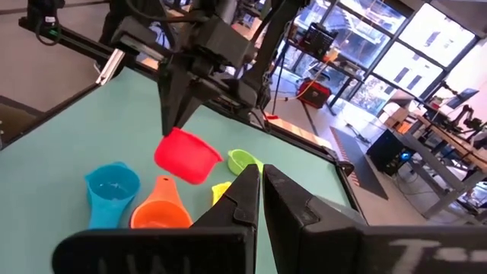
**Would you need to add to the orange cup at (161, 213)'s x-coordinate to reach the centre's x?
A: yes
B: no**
A

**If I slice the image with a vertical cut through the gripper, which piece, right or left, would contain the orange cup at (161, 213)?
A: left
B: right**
A

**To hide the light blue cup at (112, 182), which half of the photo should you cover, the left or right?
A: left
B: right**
A

